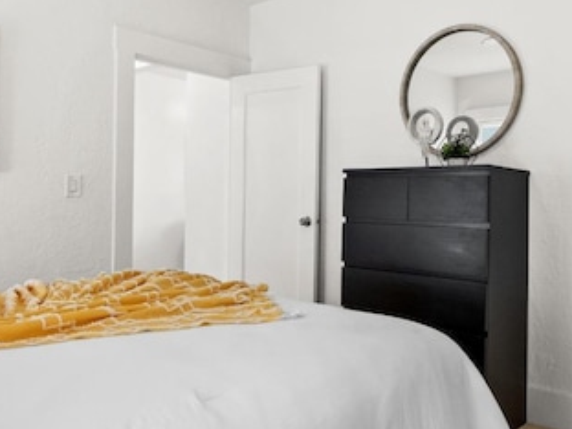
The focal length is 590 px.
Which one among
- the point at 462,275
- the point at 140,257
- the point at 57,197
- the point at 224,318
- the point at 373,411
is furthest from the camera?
the point at 140,257

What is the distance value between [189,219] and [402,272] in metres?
2.49

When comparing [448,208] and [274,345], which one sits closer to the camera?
[274,345]

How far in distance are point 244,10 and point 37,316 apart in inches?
122

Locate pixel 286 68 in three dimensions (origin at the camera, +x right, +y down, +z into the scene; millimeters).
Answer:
(18, -974, 3957)

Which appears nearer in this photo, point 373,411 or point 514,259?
point 373,411

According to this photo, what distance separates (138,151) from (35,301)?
3994mm

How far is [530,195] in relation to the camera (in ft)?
9.09

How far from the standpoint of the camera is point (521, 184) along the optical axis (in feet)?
8.72

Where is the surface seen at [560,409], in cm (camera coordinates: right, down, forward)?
(129, 92, 269)

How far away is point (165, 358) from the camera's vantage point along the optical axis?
1262 millimetres

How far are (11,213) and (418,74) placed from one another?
2.24 m

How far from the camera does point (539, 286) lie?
9.02ft

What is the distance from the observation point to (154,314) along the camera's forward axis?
1.69 m

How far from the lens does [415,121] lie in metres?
3.20

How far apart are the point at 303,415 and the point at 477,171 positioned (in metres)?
1.64

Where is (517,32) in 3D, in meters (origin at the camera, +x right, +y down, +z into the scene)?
(1.16, -0.91, 2.82)

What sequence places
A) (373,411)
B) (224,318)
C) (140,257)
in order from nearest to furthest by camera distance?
(373,411) → (224,318) → (140,257)

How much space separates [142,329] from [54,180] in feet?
6.60

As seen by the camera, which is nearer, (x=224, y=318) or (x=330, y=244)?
(x=224, y=318)

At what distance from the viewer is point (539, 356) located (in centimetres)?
277

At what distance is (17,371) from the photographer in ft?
3.95

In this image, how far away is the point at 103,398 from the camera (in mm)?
1040
